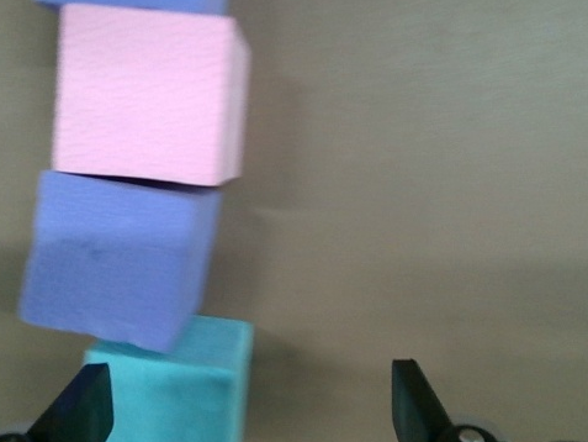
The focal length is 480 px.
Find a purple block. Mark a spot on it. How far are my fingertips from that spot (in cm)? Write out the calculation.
Where the fingertips would meet: at (254, 367), depth ~ 16.4 cm
Purple block: at (116, 272), depth ~ 17.1 cm
Forward = object depth - fingertip depth = 17.1 - 16.4 = 0.7 cm
Right of the fingertips ~ -5.0 cm
Down from the fingertips ~ -3.1 cm
Distance = sqrt(forward**2 + right**2 + down**2) = sqrt(0.7**2 + (-5.0)**2 + (-3.1)**2) = 5.9 cm
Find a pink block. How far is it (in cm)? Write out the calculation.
Location: (152, 80)
Opposite edges: (143, 177), (157, 11)
Span in the image = sqrt((157 - 143)**2 + (177 - 11)**2) = 167 px
True span ~ 5.7 cm
Distance = focal length * true span / span in the image = 480 * 5.7 / 167 = 16.4 cm
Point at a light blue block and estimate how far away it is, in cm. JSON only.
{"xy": [179, 401], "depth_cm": 17.6}
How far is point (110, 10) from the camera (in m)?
0.164
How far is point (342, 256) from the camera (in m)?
0.233
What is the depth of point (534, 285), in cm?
23.3
